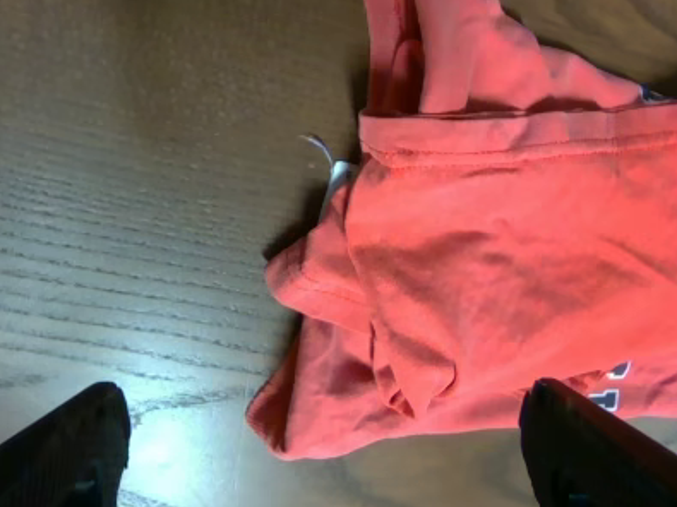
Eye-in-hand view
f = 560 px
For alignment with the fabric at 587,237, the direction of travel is right.
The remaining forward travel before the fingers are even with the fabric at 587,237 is 6.1in.
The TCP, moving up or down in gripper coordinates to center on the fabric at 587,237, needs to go 2.0in down.
